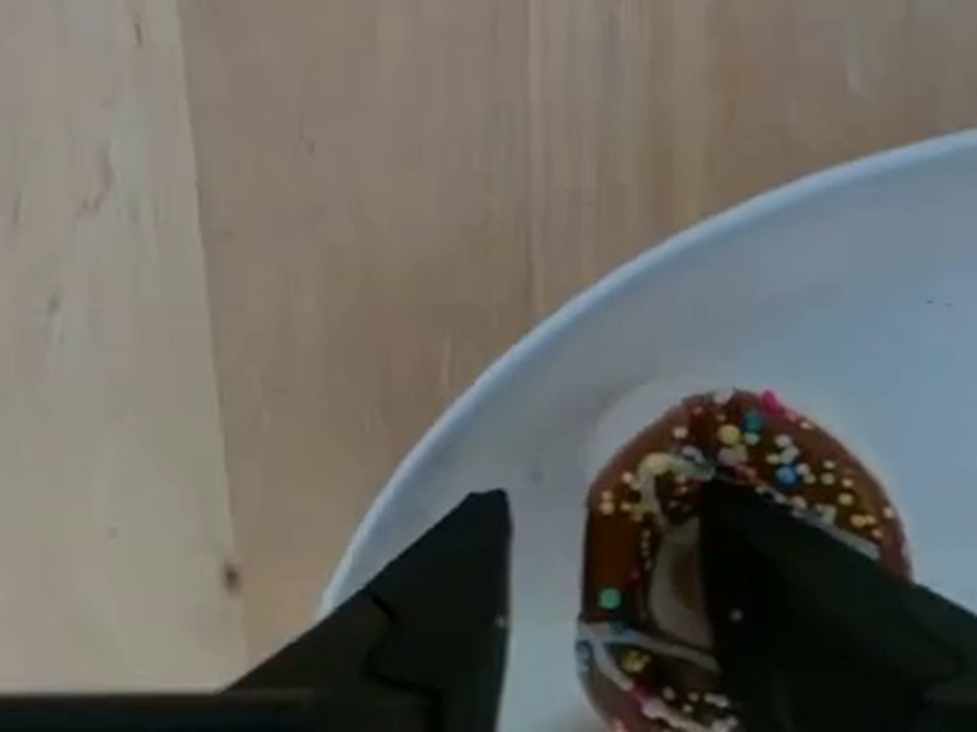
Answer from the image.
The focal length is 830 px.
From the end effector fingertips to the small brown sprinkled donut at (623, 564) it is 0.4in.
